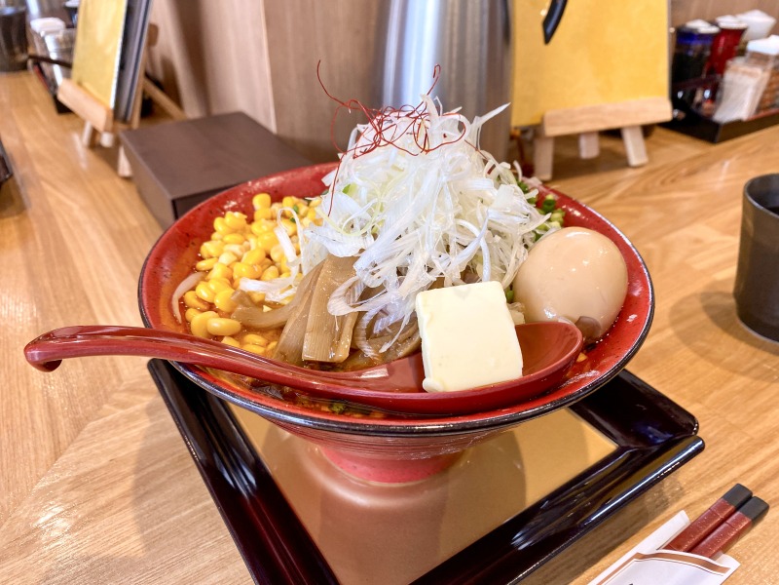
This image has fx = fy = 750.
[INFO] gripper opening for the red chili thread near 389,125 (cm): 5.6
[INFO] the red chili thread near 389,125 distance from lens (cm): 32.1
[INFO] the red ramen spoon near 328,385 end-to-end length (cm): 17.4
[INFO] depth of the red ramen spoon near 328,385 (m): 0.244
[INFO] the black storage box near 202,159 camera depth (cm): 46.6
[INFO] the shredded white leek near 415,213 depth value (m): 0.290
